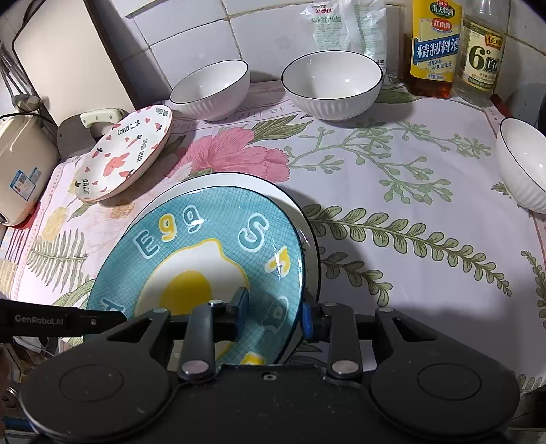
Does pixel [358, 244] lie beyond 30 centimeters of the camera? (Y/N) N
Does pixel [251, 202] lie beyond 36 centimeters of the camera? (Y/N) N
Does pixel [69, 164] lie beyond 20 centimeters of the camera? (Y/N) Y
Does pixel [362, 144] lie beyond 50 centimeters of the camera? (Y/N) N
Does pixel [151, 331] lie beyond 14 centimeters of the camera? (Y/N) N
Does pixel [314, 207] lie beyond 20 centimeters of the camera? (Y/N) Y
